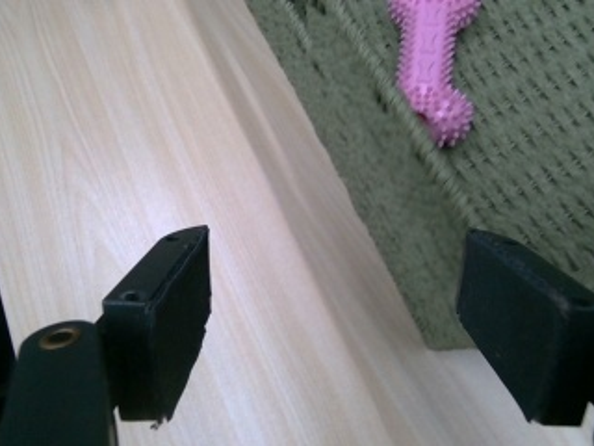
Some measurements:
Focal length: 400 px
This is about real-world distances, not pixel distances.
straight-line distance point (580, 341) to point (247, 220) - 205 mm.
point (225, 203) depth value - 260 mm.
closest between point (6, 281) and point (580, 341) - Point (580, 341).
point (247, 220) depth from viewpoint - 255 mm.
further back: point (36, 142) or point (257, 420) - Point (36, 142).
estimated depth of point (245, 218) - 255 mm.
